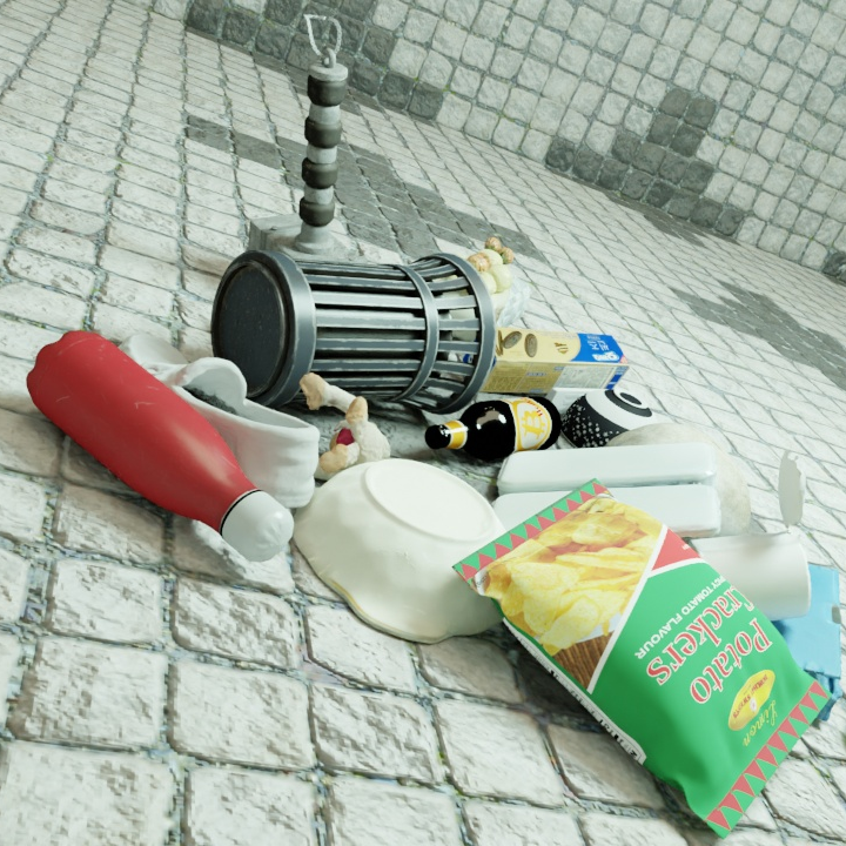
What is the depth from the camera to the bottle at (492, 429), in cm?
107.8
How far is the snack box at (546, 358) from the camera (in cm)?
130.1
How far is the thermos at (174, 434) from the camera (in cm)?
77.7
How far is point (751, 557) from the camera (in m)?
0.887
